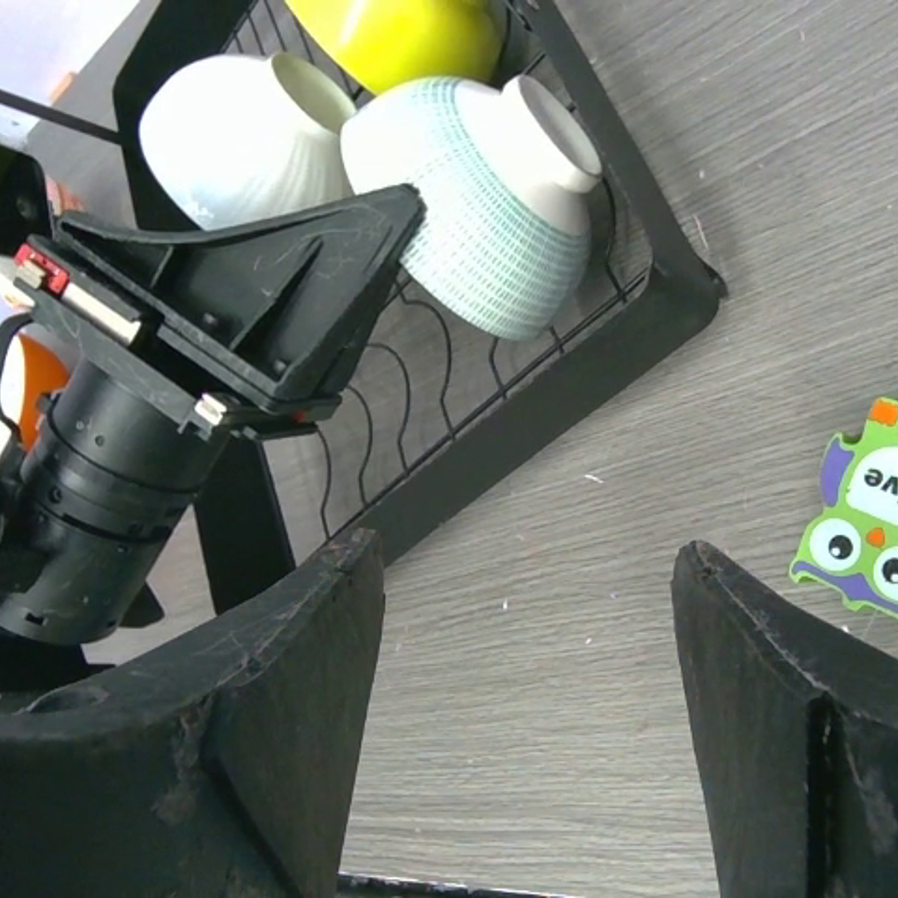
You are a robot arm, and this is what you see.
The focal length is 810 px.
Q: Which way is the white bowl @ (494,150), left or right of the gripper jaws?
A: Left
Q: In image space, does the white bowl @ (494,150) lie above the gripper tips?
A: Yes
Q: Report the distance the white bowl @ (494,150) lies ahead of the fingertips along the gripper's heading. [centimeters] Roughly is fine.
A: 18cm
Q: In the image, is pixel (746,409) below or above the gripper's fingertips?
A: Above
